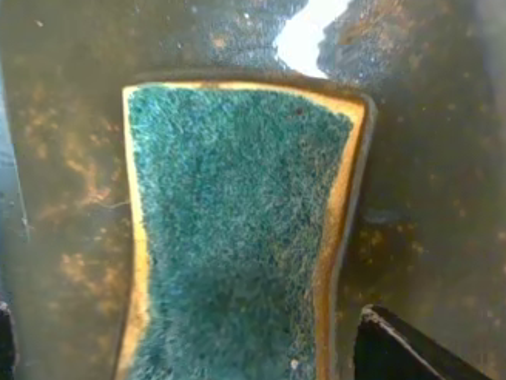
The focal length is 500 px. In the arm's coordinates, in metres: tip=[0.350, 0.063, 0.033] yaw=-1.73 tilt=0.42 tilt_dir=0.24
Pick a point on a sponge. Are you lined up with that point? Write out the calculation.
Sponge: at (241, 220)
Spot straight below the gripper: (194, 301)
Error right in the image ≈ 0.010 m
Error up in the image ≈ 0.019 m
Image right, in the arm's axes = (cos(yaw), sin(yaw)) = (cos(-1.73), sin(-1.73)) = (-0.159, -0.987)
Image up, in the arm's axes = (-sin(yaw), cos(yaw)) = (0.987, -0.159)
Move = error right × image right + error up × image up = 0.010 × (-0.159, -0.987) + 0.019 × (0.987, -0.159) = (0.017, -0.013) m
New position = tip + move = (0.350, 0.063) + (0.017, -0.013) = (0.367, 0.050) m
Distance to move = √(0.017² + (-0.013)²) = 0.021 m
Lined up (within 0.02 m)? 0.021 ≥ 0.02, so no
